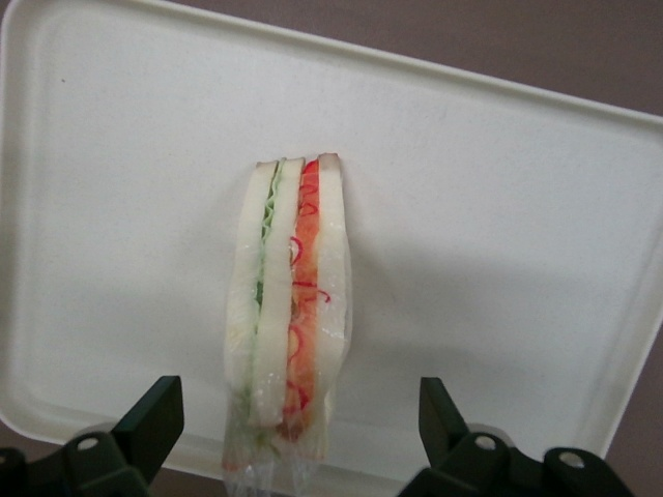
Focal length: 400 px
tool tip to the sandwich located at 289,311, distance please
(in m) about 0.03 m
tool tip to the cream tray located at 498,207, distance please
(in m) about 0.14 m
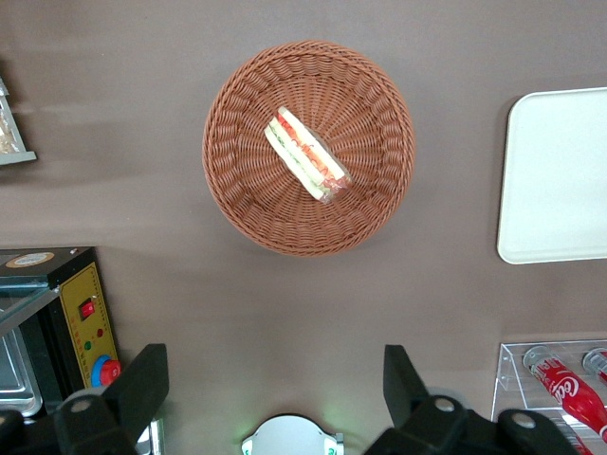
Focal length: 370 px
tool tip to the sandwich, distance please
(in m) about 0.34 m
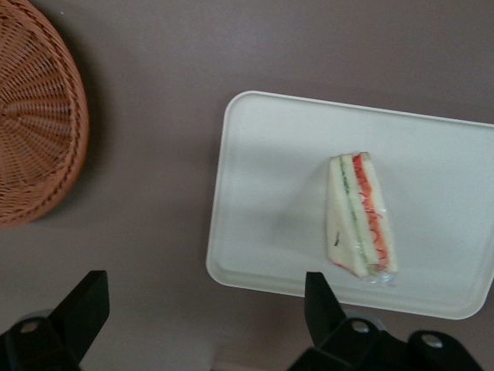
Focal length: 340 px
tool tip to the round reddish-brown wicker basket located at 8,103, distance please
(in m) about 0.39 m
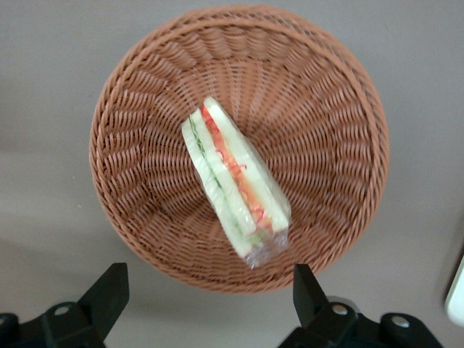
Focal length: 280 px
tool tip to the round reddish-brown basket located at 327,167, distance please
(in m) about 0.20 m
